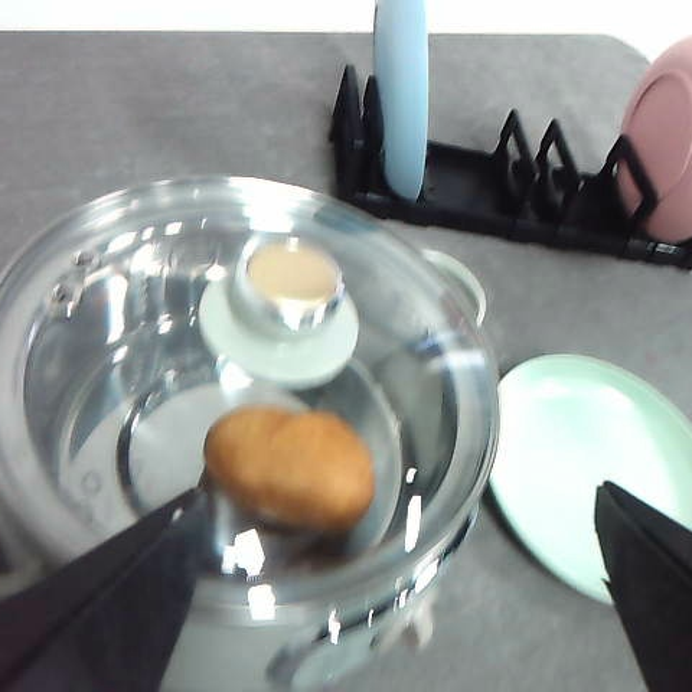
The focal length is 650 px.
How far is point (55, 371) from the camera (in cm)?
31.4
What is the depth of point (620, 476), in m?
0.530
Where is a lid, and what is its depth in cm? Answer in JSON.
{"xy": [179, 303], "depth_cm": 37.7}
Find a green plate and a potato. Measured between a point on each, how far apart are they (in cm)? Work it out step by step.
Green plate: at (583, 424), depth ≈ 55.2 cm
Potato: at (297, 469), depth ≈ 33.0 cm
Difference in the image plane ≈ 20.2 cm
Depth difference = 55.2 − 33.0 = 22.2 cm
Distance = √(difference in the image plane² + depth difference²) = √(20.2² + 22.2²) = 30.0 cm
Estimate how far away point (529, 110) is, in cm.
85.3
